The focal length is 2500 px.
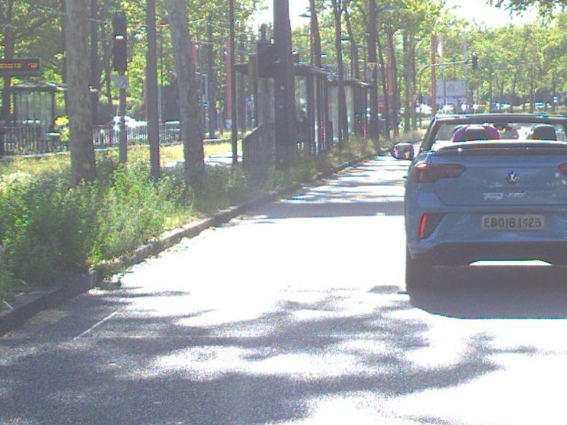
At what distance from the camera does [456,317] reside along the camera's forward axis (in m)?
18.1

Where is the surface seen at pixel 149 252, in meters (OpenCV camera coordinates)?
(-1.18, 0.35, 22.18)

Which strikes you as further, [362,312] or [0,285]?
[362,312]

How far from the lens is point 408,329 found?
56.6 ft

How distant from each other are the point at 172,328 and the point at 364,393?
4197 millimetres

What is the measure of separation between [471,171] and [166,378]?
20.6 feet

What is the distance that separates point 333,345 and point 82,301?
385 centimetres

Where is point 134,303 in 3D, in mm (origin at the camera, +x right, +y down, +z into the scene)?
(-1160, 703, 19650)

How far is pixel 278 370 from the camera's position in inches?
579

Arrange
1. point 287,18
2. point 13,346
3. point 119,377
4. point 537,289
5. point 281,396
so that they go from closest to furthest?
1. point 281,396
2. point 119,377
3. point 13,346
4. point 537,289
5. point 287,18

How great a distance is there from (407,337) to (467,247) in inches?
137

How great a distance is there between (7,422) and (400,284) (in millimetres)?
9346

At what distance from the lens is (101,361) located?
1513cm

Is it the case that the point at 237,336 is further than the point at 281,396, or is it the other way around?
the point at 237,336

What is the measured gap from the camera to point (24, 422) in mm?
12193

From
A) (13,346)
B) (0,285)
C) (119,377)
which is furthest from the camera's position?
(0,285)

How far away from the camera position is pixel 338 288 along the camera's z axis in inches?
830

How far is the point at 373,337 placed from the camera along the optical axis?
54.3ft

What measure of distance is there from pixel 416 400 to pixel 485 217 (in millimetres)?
7064

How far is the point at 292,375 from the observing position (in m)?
14.2

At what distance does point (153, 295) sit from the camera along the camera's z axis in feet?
67.4

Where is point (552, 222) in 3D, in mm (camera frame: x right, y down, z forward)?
(2158, 82, 19988)

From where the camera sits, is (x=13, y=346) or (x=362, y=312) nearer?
(x=13, y=346)
